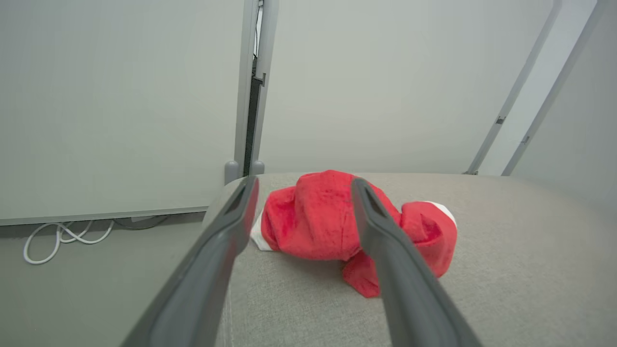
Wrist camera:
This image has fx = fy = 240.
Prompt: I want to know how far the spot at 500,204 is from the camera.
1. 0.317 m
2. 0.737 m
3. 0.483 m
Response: 3

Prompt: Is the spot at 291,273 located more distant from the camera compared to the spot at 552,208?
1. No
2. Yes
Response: 1

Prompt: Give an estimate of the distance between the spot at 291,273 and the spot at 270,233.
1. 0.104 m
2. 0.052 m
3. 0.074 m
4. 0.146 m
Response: 2

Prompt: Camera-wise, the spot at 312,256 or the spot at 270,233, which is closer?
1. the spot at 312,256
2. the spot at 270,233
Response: 1

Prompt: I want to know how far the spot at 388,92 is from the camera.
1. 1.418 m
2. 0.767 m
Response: 2

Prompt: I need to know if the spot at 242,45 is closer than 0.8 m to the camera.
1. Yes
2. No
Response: 1

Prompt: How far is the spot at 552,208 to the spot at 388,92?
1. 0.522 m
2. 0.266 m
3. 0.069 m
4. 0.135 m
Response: 1

